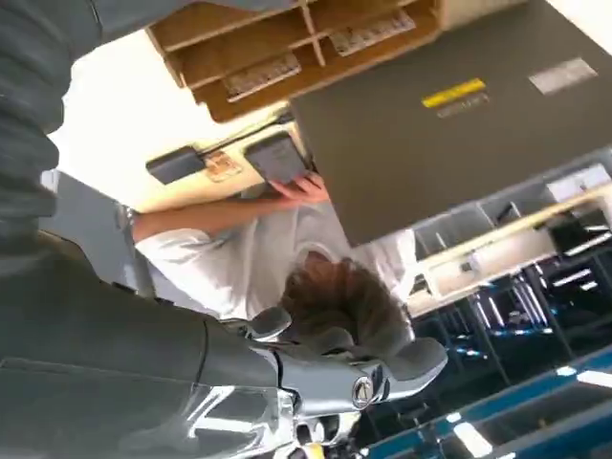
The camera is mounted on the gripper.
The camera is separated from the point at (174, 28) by 29 centimeters.
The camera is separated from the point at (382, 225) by 41 centimeters.
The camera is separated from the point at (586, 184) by 229 centimeters.
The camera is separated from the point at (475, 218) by 253 centimeters.
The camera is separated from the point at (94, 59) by 39 centimeters.
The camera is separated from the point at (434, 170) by 43 centimeters.
